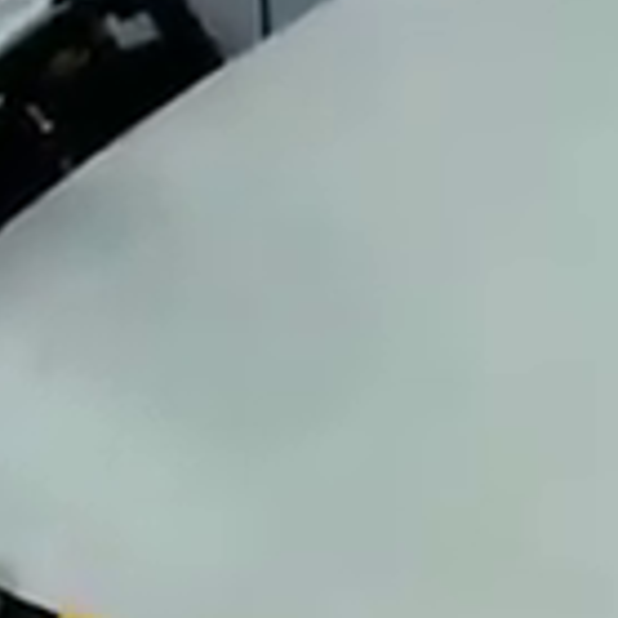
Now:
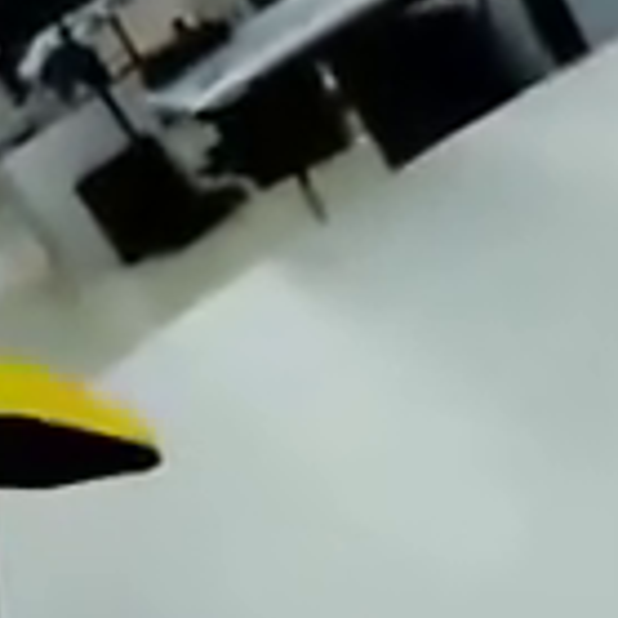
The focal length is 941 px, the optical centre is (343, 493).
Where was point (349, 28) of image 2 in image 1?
out of view
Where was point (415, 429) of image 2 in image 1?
out of view
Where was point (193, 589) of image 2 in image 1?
out of view
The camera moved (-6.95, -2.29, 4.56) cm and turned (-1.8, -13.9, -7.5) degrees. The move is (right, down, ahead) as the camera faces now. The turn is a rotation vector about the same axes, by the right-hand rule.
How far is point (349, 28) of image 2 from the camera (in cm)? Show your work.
Match in image 1: out of view, so can't triangulate
Depth ≈ 52.7 cm
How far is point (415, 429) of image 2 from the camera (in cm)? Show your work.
Match in image 1: out of view, so can't triangulate
Depth ≈ 31.8 cm
